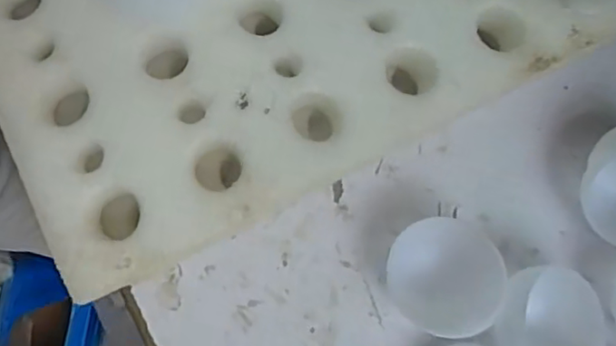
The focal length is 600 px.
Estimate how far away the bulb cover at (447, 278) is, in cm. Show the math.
Endpoints: (447, 217), (447, 340)
Actual size: about 7.6 cm
Size in pixels = 340 - 217 = 123 px
Depth = focal length * actual size / size in pixels = 600 * 7.6 / 123 = 37.1 cm
